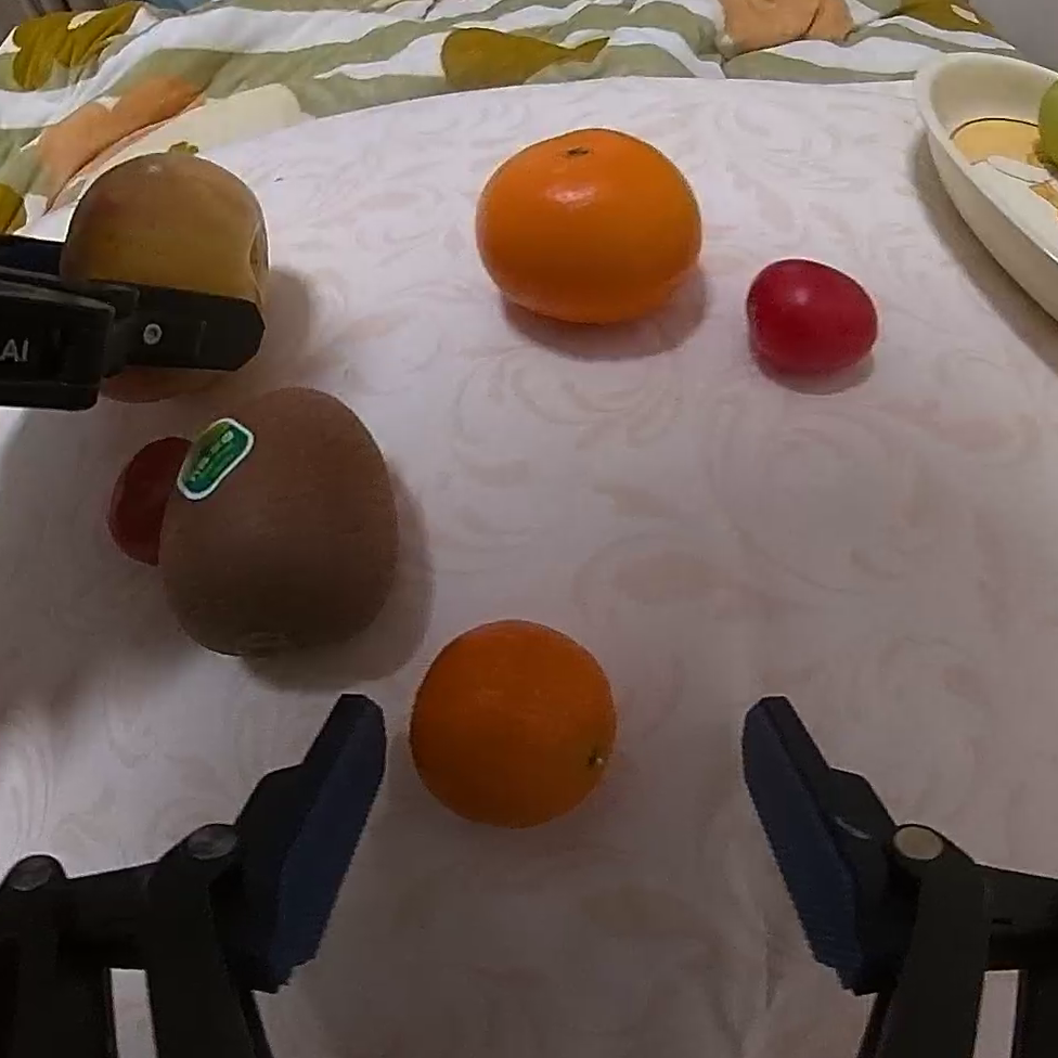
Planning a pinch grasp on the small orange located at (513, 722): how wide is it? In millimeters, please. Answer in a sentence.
My estimate is 34 mm.
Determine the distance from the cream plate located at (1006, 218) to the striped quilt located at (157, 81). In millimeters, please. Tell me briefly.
Roughly 891 mm in a straight line.
